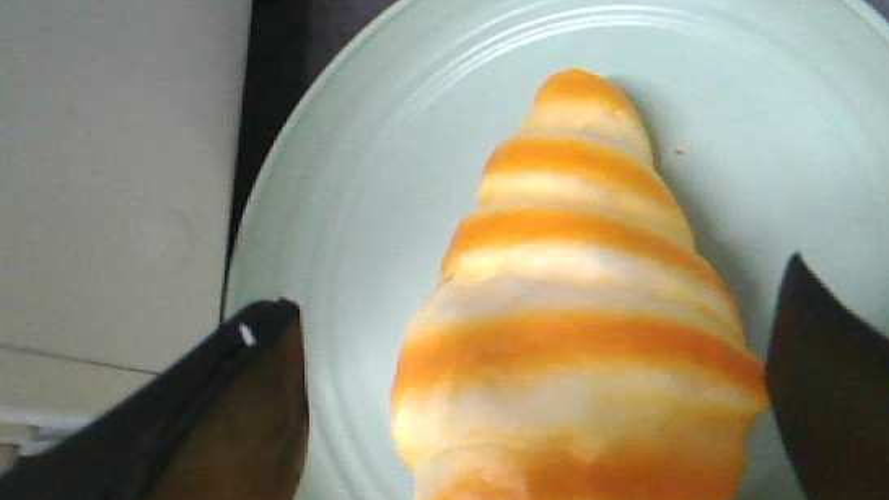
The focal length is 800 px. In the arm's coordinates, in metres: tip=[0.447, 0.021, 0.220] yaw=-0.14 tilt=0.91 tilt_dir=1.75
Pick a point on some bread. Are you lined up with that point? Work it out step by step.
Bread: pixel (578, 333)
Going straight down, the gripper lands at: (615, 397)
Offset right in the image ≈ -0.006 m
Offset up in the image ≈ 0.012 m
Image right, in the arm's axes = (cos(yaw), sin(yaw)) = (cos(-0.14), sin(-0.14)) = (0.990, -0.140)
Image up, in the arm's axes = (-sin(yaw), cos(yaw)) = (0.140, 0.990)
Move = offset right · image right + offset up · image up = -0.006 · (0.990, -0.140) + 0.012 · (0.140, 0.990) = (-0.004, 0.013) m
Target = tip + move = (0.447, 0.021) + (-0.004, 0.013) = (0.443, 0.034) m
Distance to move = √((-0.004)² + 0.013²) = 0.014 m
Lined up (within 0.02 m)? 0.014 < 0.02, so yes
